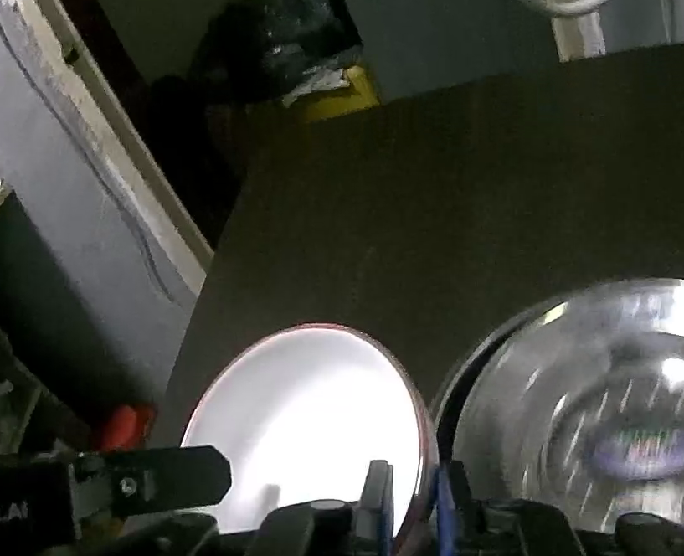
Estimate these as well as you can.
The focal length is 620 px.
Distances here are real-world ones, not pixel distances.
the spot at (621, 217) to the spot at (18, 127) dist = 945mm.
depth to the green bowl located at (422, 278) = Not in this picture.
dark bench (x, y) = (488, 183)
